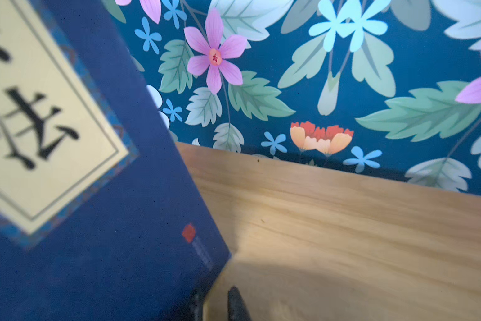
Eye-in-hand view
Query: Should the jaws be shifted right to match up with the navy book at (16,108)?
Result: Nope.
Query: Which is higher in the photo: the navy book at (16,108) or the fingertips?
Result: The navy book at (16,108).
